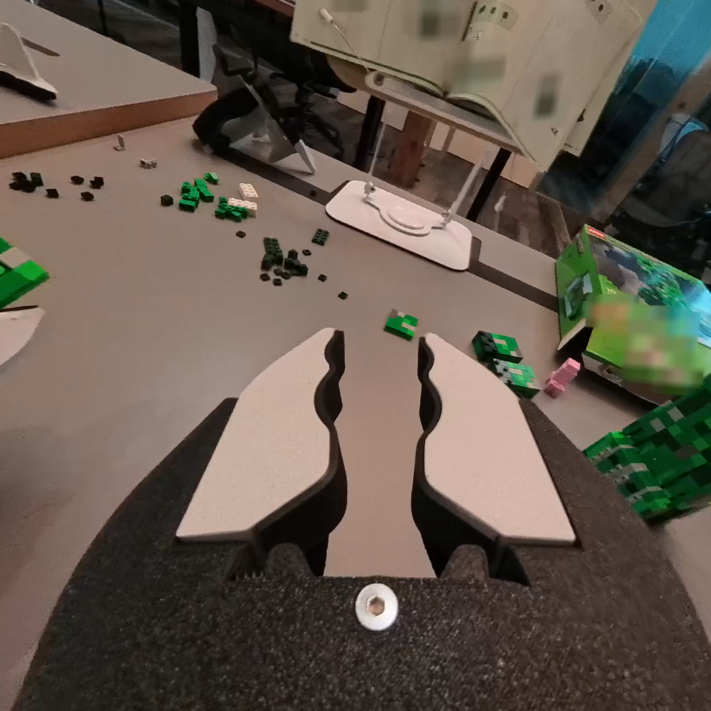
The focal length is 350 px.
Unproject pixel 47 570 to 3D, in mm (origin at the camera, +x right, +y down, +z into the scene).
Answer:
(-152, 108, 186)

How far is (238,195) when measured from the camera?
0.48 metres

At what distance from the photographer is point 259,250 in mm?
415

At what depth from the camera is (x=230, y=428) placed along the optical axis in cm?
8.5

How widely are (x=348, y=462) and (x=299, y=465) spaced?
197mm

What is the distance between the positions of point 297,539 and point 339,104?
4234 millimetres

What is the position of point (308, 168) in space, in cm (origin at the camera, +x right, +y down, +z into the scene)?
(-7.5, -31.0, 60.6)

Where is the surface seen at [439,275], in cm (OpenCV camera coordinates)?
(11.9, -11.0, 48.7)

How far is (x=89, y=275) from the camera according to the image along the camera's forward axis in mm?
324

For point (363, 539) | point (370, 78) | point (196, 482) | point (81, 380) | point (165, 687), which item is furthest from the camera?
point (370, 78)

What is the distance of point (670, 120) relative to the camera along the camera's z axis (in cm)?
277.9

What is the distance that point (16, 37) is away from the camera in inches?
16.52

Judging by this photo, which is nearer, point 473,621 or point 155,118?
point 473,621

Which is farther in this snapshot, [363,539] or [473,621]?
[363,539]

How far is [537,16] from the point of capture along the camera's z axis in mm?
364

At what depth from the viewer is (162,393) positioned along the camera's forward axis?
0.27 metres

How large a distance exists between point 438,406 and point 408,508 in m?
0.19

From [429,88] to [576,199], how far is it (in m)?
4.06

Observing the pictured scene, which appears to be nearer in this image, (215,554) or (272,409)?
(215,554)

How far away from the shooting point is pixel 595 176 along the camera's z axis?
3385 millimetres

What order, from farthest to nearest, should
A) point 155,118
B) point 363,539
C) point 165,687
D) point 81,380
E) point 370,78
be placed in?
point 155,118, point 370,78, point 81,380, point 363,539, point 165,687

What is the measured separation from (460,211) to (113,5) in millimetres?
3889

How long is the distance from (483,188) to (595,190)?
115.38 inches
